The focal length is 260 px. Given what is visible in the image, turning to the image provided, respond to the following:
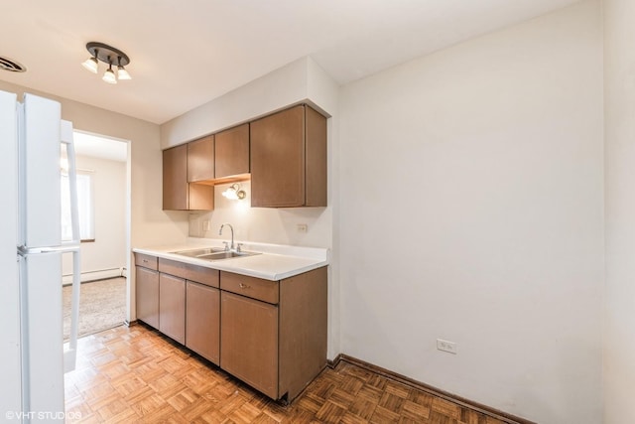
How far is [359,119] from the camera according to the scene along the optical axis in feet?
7.15

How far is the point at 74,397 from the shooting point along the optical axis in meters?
1.79

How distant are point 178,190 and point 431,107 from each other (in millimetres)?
2808

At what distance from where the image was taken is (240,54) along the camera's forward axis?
1875 mm

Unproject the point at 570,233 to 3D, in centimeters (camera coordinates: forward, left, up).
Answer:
(144, -142, -12)

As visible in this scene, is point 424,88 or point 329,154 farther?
point 329,154

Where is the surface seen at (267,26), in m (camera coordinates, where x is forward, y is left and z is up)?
(1.62, 0.32, 1.17)

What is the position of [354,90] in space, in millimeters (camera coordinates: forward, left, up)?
(2219, -322, 1049)

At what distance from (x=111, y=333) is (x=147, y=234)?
1097mm

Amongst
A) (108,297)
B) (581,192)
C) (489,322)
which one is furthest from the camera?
(108,297)

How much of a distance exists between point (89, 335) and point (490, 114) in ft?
13.6

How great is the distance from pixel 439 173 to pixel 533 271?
816 mm

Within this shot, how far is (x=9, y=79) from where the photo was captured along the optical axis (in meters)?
2.20

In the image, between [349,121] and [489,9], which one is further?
[349,121]

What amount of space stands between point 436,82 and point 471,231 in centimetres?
109

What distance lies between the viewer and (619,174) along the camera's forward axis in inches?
46.5

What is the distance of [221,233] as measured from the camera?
3080 mm

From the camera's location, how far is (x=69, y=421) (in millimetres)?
1576

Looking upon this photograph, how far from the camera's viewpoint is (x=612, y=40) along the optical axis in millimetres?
1258

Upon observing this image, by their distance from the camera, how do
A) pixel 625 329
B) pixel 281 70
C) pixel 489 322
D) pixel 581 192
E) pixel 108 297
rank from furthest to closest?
pixel 108 297
pixel 281 70
pixel 489 322
pixel 581 192
pixel 625 329

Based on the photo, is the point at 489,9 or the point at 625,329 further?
the point at 489,9

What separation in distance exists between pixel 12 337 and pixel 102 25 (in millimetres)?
1803

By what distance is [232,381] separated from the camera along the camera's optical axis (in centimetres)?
198
